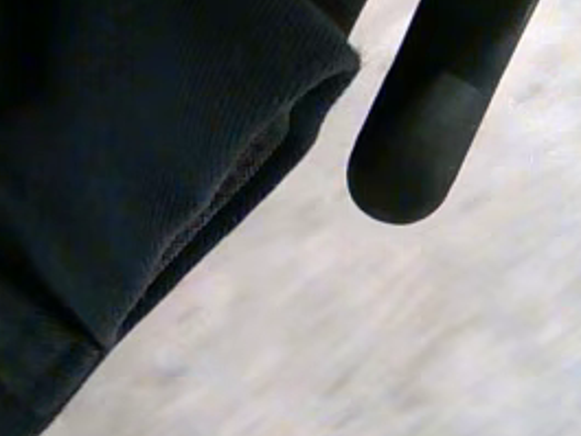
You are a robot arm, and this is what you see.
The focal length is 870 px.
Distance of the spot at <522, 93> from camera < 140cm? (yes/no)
yes

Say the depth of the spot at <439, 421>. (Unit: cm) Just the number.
52.7

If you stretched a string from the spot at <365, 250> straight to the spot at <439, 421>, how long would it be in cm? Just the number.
10.7

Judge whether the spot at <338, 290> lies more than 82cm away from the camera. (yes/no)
no

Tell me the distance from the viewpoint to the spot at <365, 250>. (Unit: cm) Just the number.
54.1

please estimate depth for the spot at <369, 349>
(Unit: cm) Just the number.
52.8

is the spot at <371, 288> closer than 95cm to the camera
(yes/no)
yes

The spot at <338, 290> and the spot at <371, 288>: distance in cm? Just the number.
1.9

